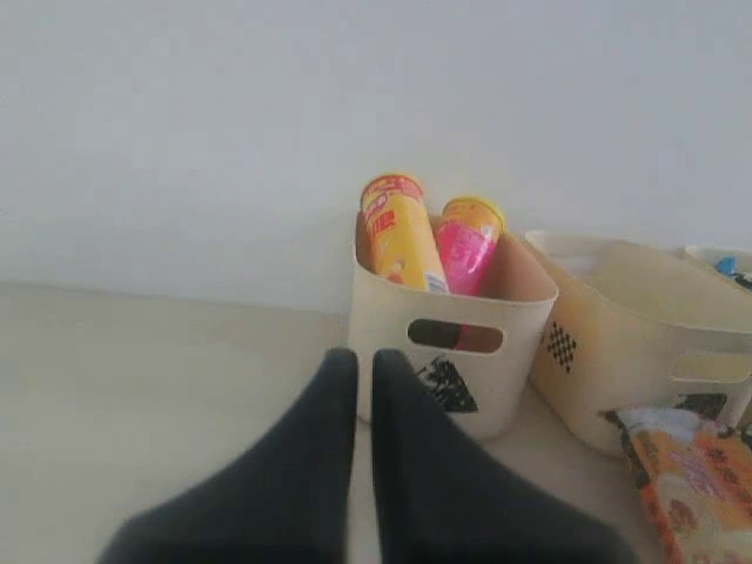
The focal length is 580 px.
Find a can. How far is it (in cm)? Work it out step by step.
Location: (395, 216)
Opposite edges: (369, 245), (430, 229)
Apparent size = √((430 - 369)² + (245 - 229)²) = 63 px
Physical size ≈ 6.2 cm
Depth = focal length · physical size / apparent size = 580 · 6.2 / 63 = 57.1 cm
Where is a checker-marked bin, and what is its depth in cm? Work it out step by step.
Location: (478, 387)
Opposite edges: (350, 318), (537, 343)
Apparent size = √((537 - 350)² + (343 - 318)²) = 189 px
Physical size ≈ 15.7 cm
Depth = focal length · physical size / apparent size = 580 · 15.7 / 189 = 48.2 cm
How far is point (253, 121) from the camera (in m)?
0.609
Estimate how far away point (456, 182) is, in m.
0.648
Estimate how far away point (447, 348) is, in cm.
47.8
